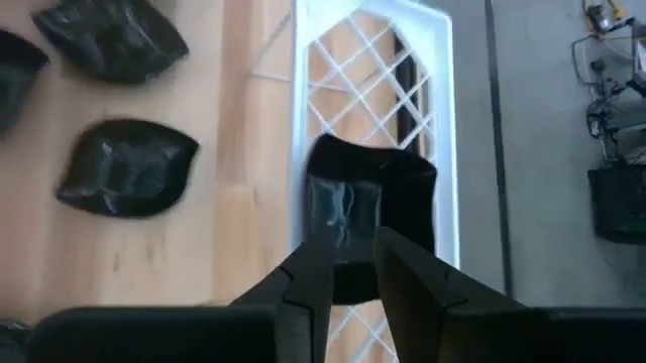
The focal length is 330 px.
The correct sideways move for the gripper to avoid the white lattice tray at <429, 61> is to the left.
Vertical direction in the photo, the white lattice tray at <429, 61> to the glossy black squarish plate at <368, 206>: down.
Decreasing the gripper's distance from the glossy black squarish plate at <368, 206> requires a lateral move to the right.
